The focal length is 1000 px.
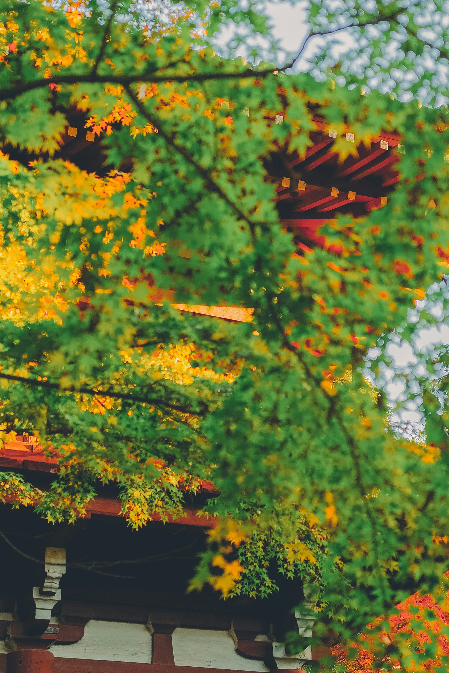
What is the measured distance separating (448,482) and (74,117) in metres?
5.91

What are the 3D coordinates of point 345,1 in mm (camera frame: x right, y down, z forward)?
(462, -1290, 3726)

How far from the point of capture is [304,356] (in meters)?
3.43

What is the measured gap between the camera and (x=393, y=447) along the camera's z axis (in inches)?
140

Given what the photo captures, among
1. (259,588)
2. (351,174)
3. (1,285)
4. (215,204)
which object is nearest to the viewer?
(215,204)

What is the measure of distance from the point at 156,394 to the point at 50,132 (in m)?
1.36

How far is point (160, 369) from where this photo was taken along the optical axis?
6.03 metres

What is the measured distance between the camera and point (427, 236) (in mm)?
3513

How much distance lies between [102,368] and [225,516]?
0.82m

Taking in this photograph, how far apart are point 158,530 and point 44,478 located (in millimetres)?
1211

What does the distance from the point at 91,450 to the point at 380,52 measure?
241 centimetres

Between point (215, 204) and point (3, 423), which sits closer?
point (215, 204)

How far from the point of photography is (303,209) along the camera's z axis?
9735mm

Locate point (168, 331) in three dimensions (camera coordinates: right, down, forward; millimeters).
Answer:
(-217, -25, 3914)

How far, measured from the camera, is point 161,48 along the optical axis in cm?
357

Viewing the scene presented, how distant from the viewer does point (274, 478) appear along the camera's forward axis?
3.60 meters

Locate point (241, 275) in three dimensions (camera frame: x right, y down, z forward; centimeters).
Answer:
(6, -21, 342)

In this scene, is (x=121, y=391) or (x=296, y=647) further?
(x=296, y=647)

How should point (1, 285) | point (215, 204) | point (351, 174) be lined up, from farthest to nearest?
1. point (351, 174)
2. point (1, 285)
3. point (215, 204)

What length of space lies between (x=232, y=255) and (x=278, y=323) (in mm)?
280

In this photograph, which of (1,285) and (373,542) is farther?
(1,285)

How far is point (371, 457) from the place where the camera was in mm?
3509

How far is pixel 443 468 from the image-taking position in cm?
344
